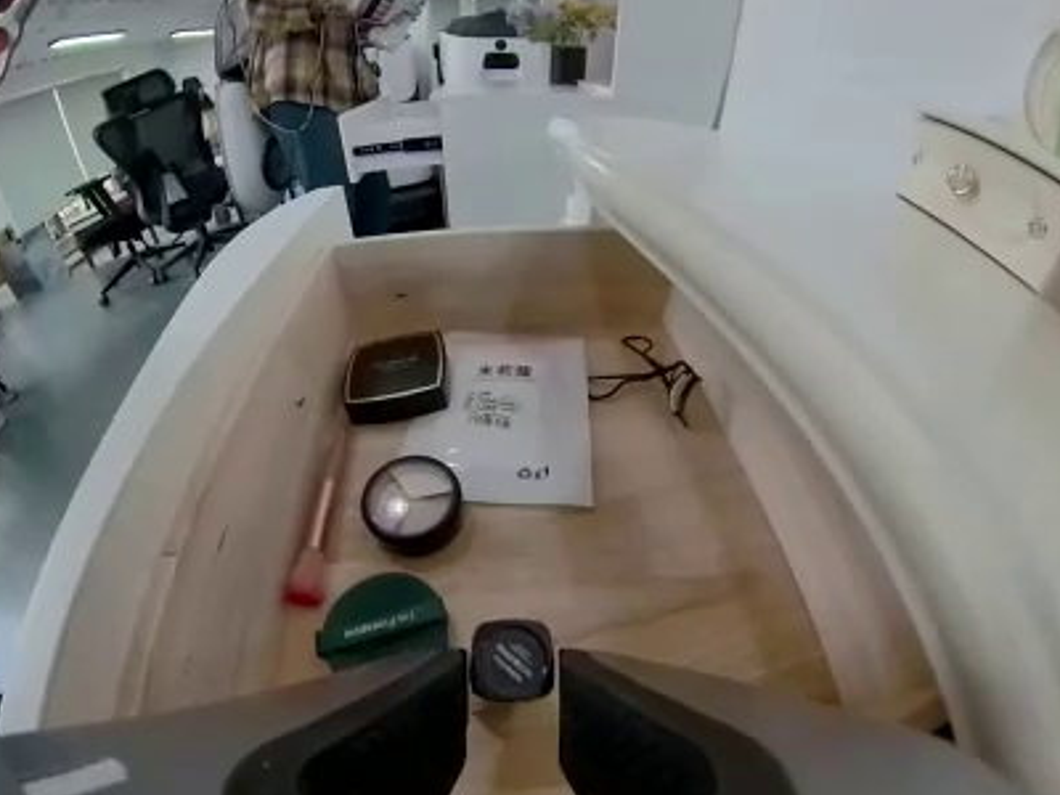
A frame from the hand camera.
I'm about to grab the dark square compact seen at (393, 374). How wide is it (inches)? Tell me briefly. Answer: Just about 2.6 in.
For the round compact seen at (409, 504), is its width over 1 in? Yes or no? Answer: Yes
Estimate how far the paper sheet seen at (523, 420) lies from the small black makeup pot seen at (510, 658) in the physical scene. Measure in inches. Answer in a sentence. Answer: I'd say 6.3 in.
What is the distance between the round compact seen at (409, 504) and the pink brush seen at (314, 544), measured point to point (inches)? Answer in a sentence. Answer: The distance is about 2.1 in.
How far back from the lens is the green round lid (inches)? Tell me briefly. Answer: Roughly 6.0 in from the viewpoint.
